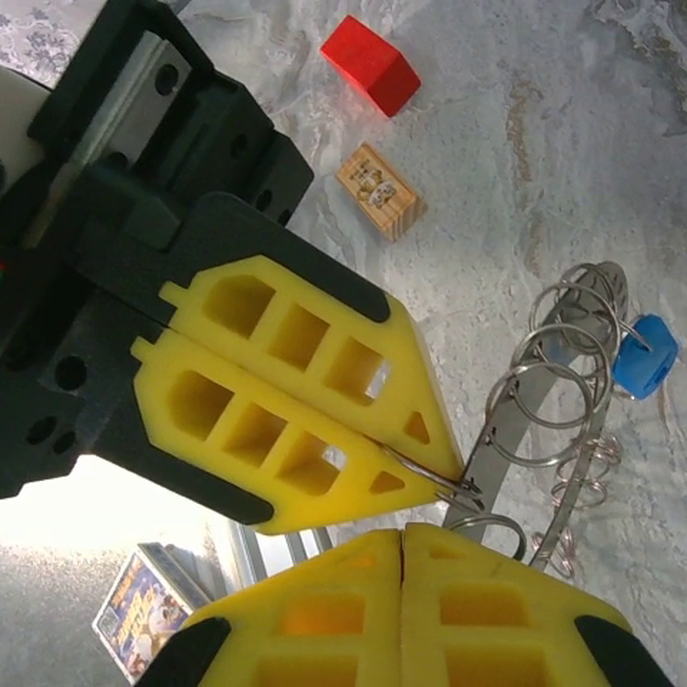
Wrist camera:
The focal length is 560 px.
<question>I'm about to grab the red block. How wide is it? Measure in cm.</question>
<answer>Roughly 3.0 cm</answer>
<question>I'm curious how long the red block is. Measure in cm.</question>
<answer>Roughly 6.3 cm</answer>
